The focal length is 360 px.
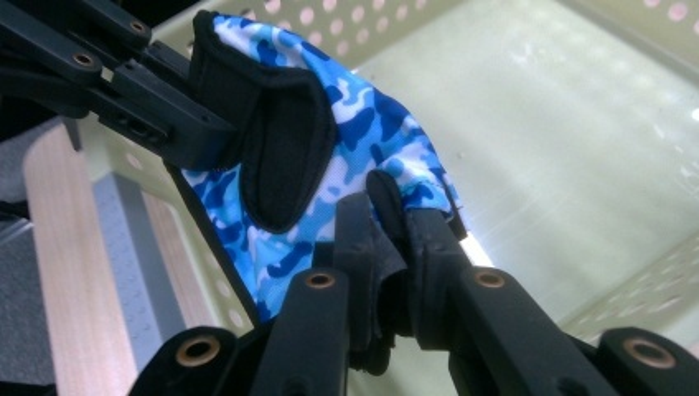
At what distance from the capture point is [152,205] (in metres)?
0.152

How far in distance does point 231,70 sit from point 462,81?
16.4 cm

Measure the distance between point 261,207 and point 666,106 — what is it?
0.220 metres

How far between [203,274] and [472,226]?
0.131m

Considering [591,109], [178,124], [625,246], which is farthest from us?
[591,109]

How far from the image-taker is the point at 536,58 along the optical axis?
22.0 centimetres

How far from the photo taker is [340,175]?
0.101m

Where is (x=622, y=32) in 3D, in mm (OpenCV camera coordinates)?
(165, -100, 214)

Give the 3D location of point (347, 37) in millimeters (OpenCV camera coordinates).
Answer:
(-1, -100, 223)

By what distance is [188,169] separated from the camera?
0.115 metres

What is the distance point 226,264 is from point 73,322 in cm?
15.4

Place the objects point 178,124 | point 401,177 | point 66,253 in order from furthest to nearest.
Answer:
point 66,253, point 178,124, point 401,177

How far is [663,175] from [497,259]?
0.307 feet

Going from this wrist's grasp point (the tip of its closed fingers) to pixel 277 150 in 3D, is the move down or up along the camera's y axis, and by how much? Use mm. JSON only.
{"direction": "up", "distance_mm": 20}

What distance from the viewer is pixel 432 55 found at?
235 mm

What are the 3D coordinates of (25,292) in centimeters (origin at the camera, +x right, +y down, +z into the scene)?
(-92.6, 27.3, 102.0)

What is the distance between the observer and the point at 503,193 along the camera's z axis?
189 mm

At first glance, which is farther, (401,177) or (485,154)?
(485,154)

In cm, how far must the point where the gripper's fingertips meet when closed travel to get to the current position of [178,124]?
7.1

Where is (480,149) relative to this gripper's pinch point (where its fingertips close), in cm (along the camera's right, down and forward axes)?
(6.5, -3.4, 8.9)

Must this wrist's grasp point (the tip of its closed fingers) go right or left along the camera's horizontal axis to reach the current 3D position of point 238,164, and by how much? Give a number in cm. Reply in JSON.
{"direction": "left", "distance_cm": 4.5}

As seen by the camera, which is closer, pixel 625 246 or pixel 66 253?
pixel 625 246

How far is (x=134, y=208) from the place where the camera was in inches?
5.40

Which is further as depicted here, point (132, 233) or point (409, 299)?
point (132, 233)

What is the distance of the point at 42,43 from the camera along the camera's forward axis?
0.319ft

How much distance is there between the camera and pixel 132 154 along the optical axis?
159mm

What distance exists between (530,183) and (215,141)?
0.158 metres
